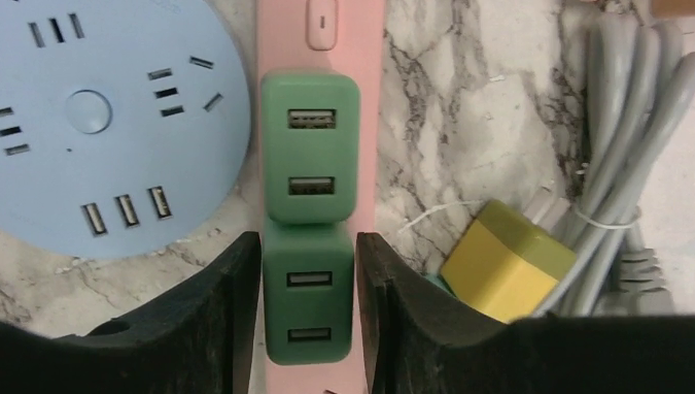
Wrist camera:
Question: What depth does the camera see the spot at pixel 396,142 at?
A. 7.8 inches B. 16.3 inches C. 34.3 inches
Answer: A

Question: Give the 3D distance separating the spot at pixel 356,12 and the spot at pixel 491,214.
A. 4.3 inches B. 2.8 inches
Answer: A

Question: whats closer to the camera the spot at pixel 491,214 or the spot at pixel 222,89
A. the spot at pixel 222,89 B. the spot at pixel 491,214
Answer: A

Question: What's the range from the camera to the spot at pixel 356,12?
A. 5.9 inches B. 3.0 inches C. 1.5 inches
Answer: A

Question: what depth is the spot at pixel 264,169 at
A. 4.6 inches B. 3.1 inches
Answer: A

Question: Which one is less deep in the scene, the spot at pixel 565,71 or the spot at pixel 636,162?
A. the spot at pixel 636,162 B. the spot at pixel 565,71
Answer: A

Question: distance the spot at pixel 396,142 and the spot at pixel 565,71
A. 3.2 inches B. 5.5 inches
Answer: A

